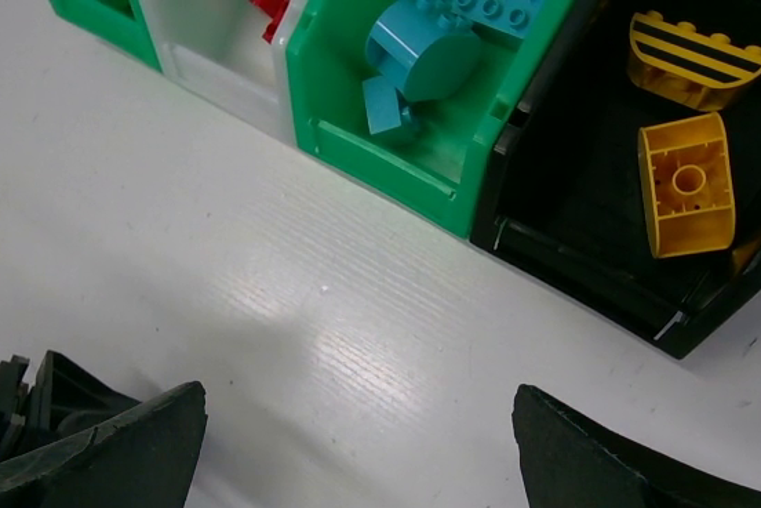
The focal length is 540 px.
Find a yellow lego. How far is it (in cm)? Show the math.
Position in the image: (683, 155)
Edge pixels: (678, 122), (695, 253)
Span in pixels = √((695 - 678)² + (253 - 122)²) = 132 px
Real span ≈ 6.2 cm
Distance from the camera = focal length · real span / span in pixels = 540 · 6.2 / 132 = 25.4 cm
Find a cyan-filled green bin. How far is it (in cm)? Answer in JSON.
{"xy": [327, 65], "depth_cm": 28.9}
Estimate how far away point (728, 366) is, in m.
0.274
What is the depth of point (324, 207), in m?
0.356
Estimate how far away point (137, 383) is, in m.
0.420
